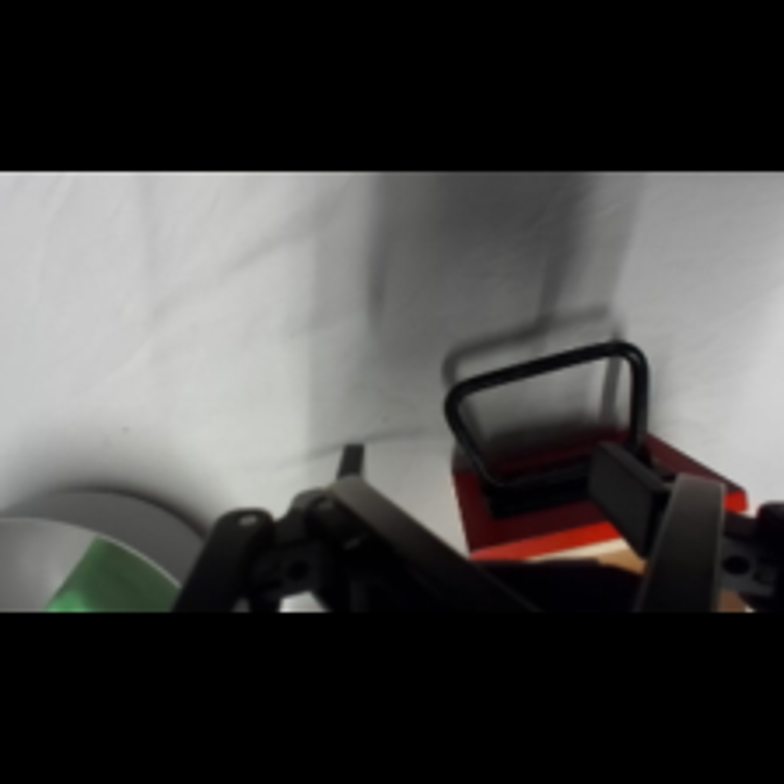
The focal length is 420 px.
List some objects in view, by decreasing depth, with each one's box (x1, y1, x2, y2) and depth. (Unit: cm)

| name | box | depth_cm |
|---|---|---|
| black metal handle | [444, 343, 651, 490] | 21.6 |
| red box | [452, 438, 749, 560] | 20.1 |

